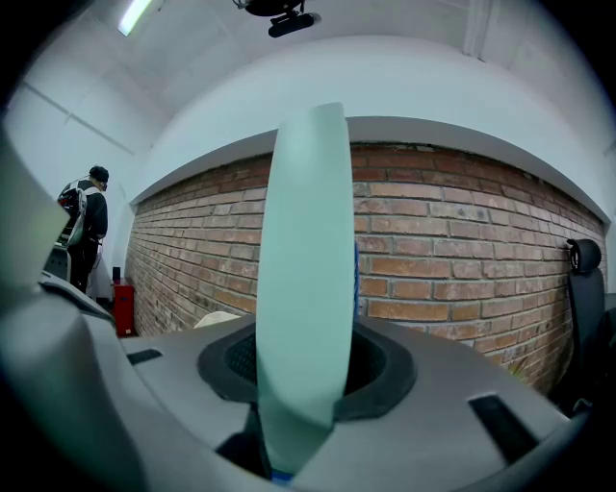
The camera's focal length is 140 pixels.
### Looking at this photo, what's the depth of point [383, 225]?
about 38 centimetres

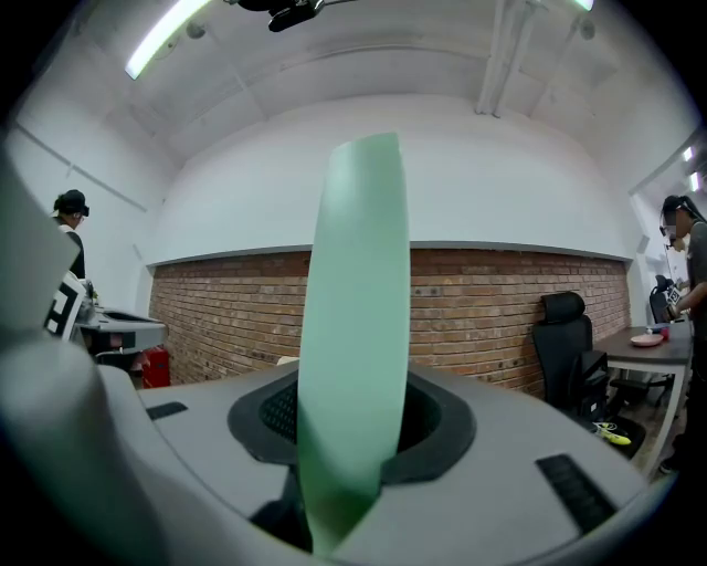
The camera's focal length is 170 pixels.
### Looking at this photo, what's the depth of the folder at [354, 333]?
about 8 centimetres

